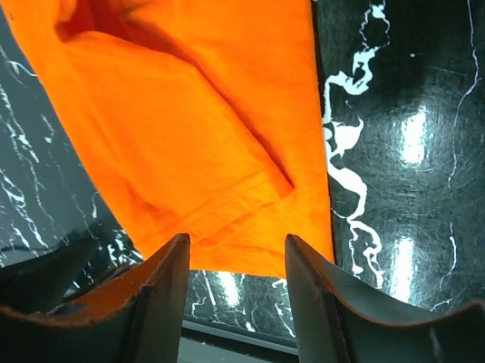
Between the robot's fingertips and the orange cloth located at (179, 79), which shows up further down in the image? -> the robot's fingertips
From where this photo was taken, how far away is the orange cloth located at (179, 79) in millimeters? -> 190 mm
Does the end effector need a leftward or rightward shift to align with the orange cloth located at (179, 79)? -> left
